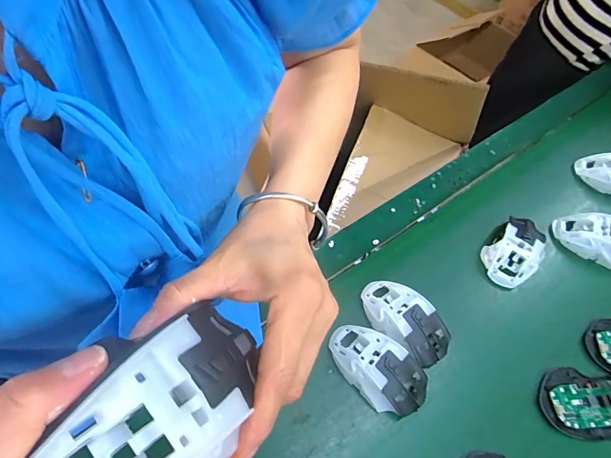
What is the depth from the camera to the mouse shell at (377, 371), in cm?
41.8
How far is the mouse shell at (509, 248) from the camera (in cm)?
51.1
